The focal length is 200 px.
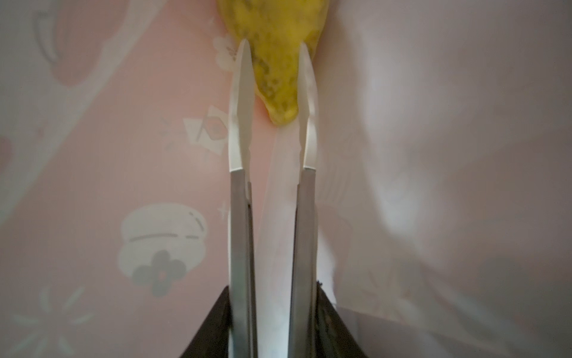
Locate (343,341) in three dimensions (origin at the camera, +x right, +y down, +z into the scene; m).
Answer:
(0.023, 0.049, 0.066)

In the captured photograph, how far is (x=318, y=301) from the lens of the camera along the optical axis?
0.288 feet

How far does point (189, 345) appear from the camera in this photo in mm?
64

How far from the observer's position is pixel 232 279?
0.09 m

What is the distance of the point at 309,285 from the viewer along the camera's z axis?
83mm

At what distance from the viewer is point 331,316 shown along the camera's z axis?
7.6 centimetres

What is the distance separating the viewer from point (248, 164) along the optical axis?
0.378ft

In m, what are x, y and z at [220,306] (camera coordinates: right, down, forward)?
(-0.021, 0.046, 0.079)

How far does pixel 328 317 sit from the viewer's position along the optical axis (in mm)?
76

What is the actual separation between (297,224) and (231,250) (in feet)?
0.10

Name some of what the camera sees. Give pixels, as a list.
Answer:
- yellow croissant (276, 71)

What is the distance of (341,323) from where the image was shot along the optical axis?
0.07 meters
